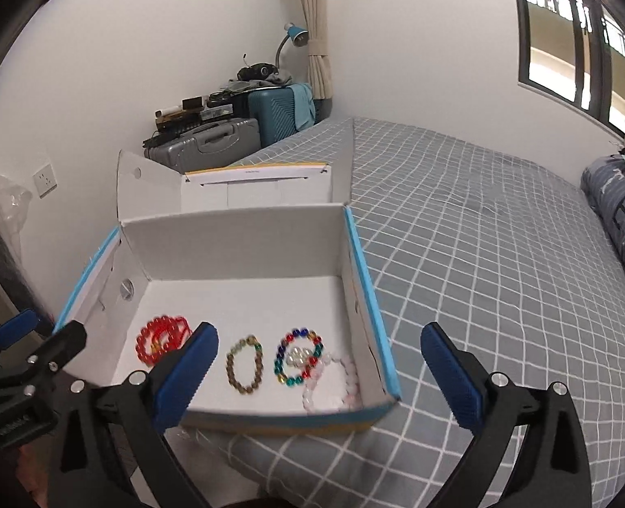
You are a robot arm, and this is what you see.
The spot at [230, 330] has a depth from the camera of 29.9 centimeters.
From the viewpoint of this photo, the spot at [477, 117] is 84.8 centimeters away.
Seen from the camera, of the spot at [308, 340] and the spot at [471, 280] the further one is the spot at [471, 280].
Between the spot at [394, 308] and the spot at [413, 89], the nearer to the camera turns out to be the spot at [394, 308].
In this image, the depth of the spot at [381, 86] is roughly 102.3 centimeters.
